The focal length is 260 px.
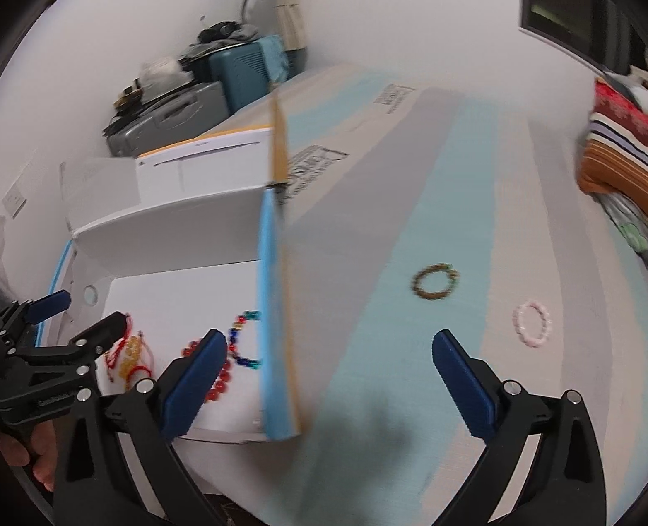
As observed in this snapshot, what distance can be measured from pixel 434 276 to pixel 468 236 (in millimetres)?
113

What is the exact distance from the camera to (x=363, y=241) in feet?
1.184

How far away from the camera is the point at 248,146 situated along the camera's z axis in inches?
17.44

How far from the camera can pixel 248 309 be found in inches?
11.90

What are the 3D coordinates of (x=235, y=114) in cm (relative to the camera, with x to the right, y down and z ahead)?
(-33.3, -55.1, 79.2)

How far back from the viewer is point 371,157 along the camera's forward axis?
0.521 metres

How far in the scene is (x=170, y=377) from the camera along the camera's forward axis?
0.070 m

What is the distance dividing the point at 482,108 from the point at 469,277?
83.4 cm

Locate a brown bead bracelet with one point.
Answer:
(435, 280)

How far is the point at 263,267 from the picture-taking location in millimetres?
195

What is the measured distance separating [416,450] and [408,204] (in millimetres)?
367

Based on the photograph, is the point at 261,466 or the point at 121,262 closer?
the point at 261,466

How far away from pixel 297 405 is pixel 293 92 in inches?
38.85

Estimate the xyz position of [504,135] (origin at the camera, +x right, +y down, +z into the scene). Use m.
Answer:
(0.588, -0.423, 0.604)

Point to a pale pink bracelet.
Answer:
(532, 324)

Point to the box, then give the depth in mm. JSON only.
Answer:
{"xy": [168, 224], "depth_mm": 273}

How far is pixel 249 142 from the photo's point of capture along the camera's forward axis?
0.440 metres

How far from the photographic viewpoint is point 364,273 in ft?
1.069

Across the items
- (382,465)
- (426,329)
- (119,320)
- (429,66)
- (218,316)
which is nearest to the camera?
(119,320)

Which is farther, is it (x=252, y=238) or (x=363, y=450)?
(x=252, y=238)
